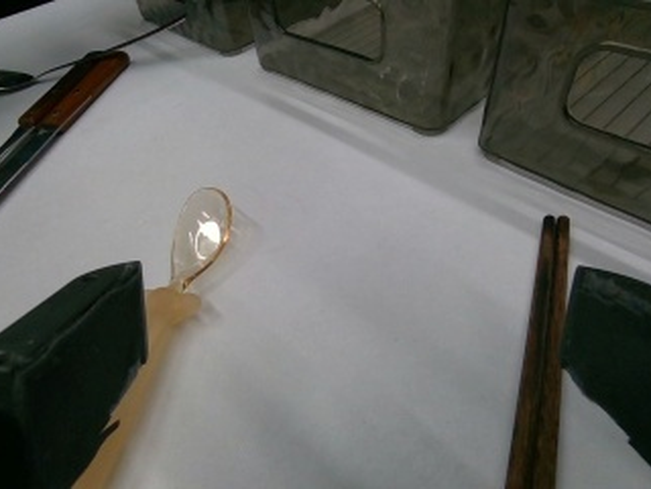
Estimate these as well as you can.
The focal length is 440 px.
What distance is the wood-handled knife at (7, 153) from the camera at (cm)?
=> Around 25.9 cm.
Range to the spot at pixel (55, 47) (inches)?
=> Approximately 15.0 in.
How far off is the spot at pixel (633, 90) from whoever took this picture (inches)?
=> I'd say 9.2 in.
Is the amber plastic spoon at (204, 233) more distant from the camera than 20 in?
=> no
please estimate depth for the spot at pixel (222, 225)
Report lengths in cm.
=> Close to 20.1 cm.
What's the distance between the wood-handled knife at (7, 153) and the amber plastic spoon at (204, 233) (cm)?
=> approx 15.9 cm
